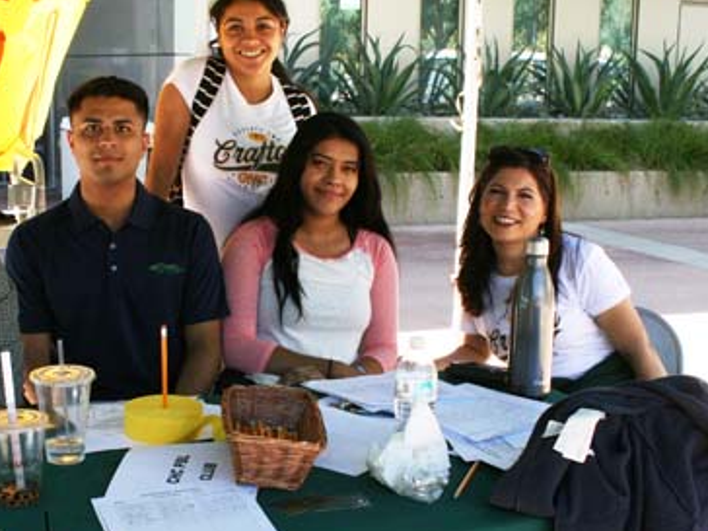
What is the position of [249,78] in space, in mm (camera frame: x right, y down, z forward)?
(-353, -629, 3805)

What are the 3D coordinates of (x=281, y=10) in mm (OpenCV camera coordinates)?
(-246, -851, 3787)

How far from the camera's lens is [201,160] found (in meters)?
3.82

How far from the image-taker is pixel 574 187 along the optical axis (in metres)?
12.1

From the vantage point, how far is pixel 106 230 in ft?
10.4

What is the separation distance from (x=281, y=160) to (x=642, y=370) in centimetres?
133

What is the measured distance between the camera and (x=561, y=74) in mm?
14363

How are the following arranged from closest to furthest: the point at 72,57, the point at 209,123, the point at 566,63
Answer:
the point at 209,123 → the point at 72,57 → the point at 566,63

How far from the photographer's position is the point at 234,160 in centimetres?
382

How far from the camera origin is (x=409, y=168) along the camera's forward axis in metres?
11.3

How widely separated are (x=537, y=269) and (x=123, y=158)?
122 centimetres

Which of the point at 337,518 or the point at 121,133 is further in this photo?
the point at 121,133

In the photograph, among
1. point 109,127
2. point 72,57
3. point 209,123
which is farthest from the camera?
point 72,57

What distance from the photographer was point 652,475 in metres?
2.02

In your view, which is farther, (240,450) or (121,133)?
(121,133)

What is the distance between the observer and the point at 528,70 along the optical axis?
44.9 ft

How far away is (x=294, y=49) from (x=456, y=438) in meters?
10.9

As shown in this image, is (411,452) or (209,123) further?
(209,123)

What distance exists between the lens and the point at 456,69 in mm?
13313

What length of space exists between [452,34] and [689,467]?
12656mm

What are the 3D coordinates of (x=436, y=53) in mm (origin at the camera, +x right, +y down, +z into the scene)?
(1000, -2584, 13921)

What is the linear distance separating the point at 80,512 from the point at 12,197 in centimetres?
388

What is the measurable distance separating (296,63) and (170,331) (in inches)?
392
